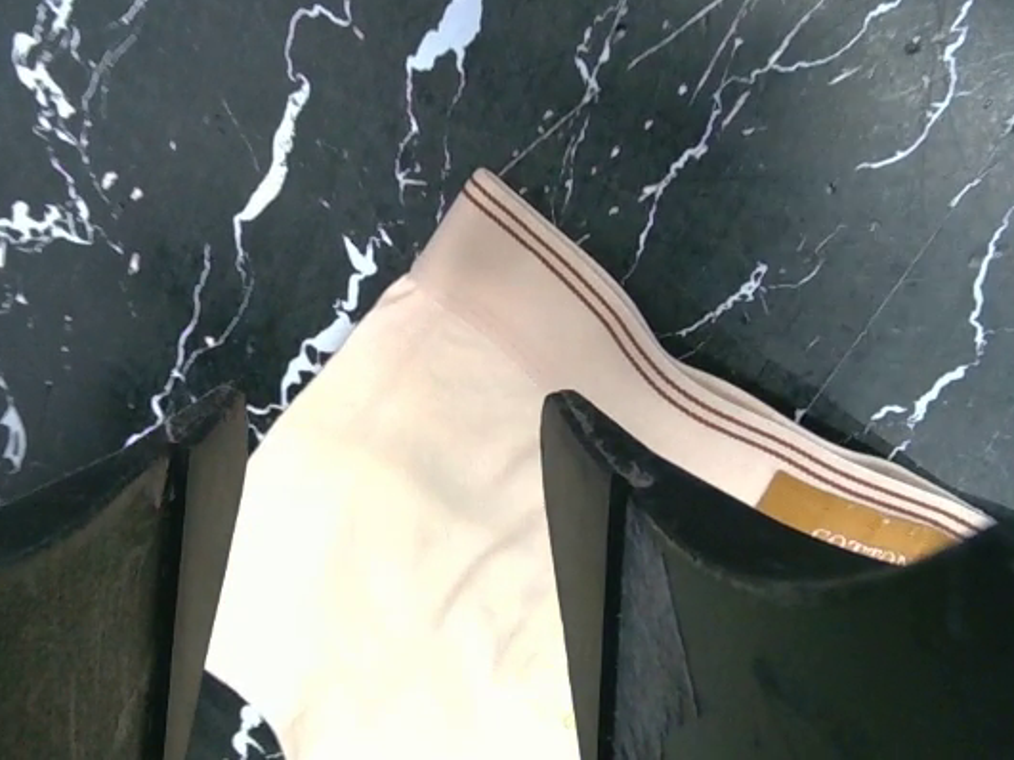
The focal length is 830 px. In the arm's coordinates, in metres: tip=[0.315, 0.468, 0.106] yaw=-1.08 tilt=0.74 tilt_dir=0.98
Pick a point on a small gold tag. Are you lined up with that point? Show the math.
Small gold tag: pixel (888, 539)
Where the gripper would land if lowered vertically: (523, 305)
Gap right in the picture ≈ 0.095 m
Gap up in the picture ≈ -0.050 m
Picture right, in the arm's axes = (cos(yaw), sin(yaw)) = (cos(-1.08), sin(-1.08)) = (0.471, -0.882)
Picture up, in the arm's axes = (-sin(yaw), cos(yaw)) = (0.882, 0.471)
Move = gap right × picture right + gap up × picture up = 0.095 × (0.471, -0.882) + (-0.050) × (0.882, 0.471) = (0.001, -0.107) m
Target = tip + move = (0.315, 0.468) + (0.001, -0.107) = (0.316, 0.361) m
Length of the move = √(0.001² + (-0.107)²) = 0.107 m
Lined up (within 0.02 m)? 0.107 ≥ 0.02, so no
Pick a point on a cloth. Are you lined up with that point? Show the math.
Cloth: pixel (388, 646)
Where the gripper would land if lowered vertically: (523, 305)
Gap right in the picture ≈ -0.044 m
Gap up in the picture ≈ -0.121 m
Picture right, in the arm's axes = (cos(yaw), sin(yaw)) = (cos(-1.08), sin(-1.08)) = (0.471, -0.882)
Picture up, in the arm's axes = (-sin(yaw), cos(yaw)) = (0.882, 0.471)
Move = gap right × picture right + gap up × picture up = -0.044 × (0.471, -0.882) + (-0.121) × (0.882, 0.471) = (-0.127, -0.018) m
Target = tip + move = (0.315, 0.468) + (-0.127, -0.018) = (0.188, 0.450) m
Length of the move = √((-0.127)² + (-0.018)²) = 0.128 m
Lined up (within 0.02 m)? 0.128 ≥ 0.02, so no
